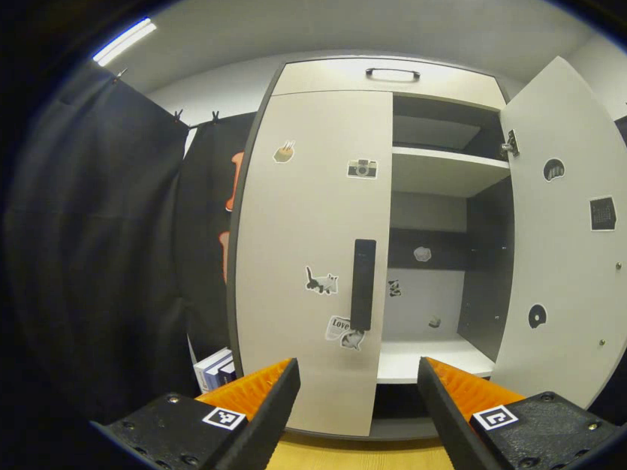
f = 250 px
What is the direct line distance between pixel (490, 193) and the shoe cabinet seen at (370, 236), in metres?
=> about 0.332 metres
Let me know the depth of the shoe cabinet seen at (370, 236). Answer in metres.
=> about 0.376 metres
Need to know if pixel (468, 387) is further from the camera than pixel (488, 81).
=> no
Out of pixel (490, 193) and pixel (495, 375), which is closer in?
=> pixel (495, 375)
